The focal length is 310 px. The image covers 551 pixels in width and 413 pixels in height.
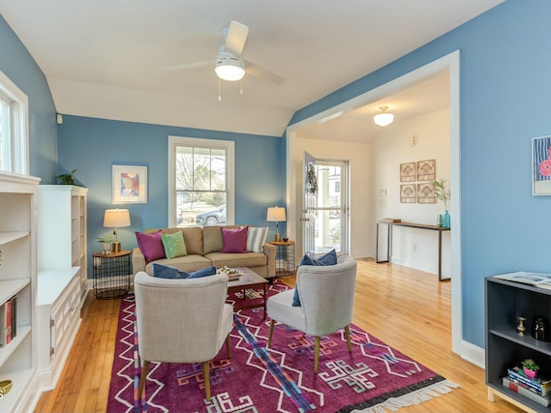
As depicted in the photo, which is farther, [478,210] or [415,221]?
[415,221]

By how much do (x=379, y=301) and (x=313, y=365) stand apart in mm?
1822

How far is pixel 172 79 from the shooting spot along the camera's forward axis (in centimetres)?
396

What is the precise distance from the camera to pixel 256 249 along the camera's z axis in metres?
4.88

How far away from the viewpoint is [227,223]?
550 centimetres

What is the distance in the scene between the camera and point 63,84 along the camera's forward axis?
4.09m

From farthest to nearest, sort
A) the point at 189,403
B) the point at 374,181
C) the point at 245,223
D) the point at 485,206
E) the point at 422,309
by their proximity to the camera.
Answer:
the point at 374,181 → the point at 245,223 → the point at 422,309 → the point at 485,206 → the point at 189,403

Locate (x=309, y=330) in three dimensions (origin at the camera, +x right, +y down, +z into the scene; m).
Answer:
(0.26, 0.96, 2.36)

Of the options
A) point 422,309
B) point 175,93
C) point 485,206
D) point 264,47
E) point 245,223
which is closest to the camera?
point 485,206

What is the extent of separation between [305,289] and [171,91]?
3.54 meters

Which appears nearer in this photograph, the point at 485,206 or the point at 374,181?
the point at 485,206

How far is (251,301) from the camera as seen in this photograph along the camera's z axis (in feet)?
12.8

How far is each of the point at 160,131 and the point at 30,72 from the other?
6.15 ft

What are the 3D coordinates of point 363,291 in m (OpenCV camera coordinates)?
(1.25, 1.21, 4.33)

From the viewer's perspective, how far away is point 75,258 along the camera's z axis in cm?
373

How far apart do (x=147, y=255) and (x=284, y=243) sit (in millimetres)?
2152

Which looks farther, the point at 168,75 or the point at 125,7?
the point at 168,75

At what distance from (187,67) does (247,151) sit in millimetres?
2818

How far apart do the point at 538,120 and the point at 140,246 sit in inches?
173

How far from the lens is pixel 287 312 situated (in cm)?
254

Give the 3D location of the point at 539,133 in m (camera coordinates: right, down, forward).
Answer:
(1.82, -0.50, 2.08)

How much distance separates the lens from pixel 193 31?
277 centimetres

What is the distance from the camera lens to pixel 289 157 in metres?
5.56
